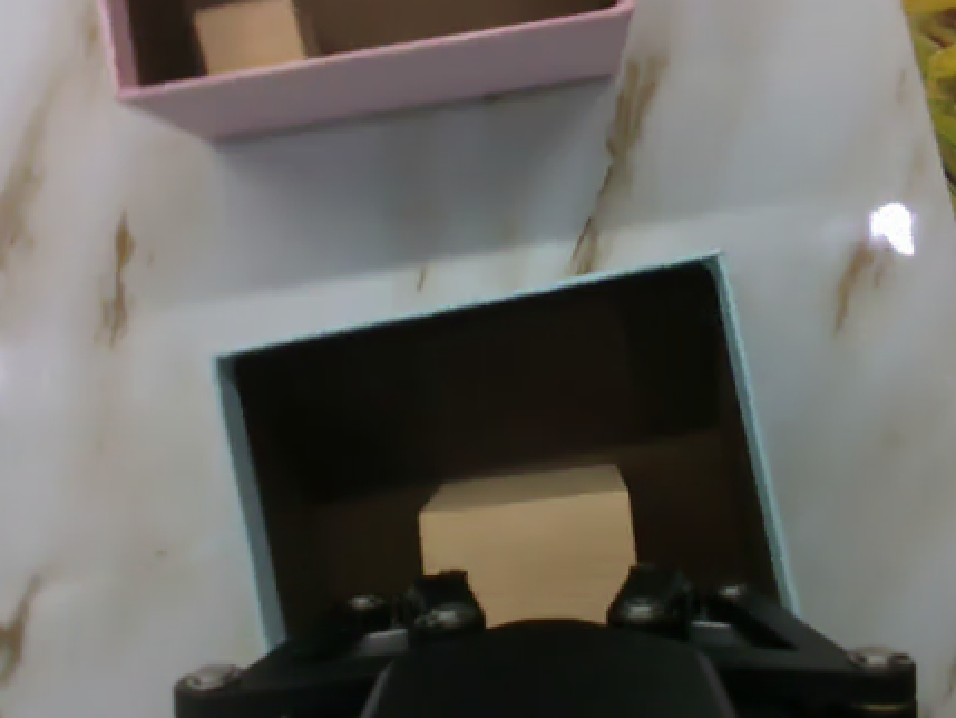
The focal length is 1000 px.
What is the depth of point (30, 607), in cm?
34.2
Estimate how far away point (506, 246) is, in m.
0.346
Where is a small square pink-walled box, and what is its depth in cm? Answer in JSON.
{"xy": [560, 50], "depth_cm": 30.3}
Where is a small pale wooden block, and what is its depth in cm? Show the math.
Location: (529, 529)
Edges: (423, 562), (633, 540)
Span in pixels = √((633 - 423)² + (562 - 540)²) = 211 px
True span ≈ 5.9 cm
Distance = focal length × true span / span in pixels = 1000 × 5.9 / 211 = 28.0 cm
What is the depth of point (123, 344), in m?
0.344
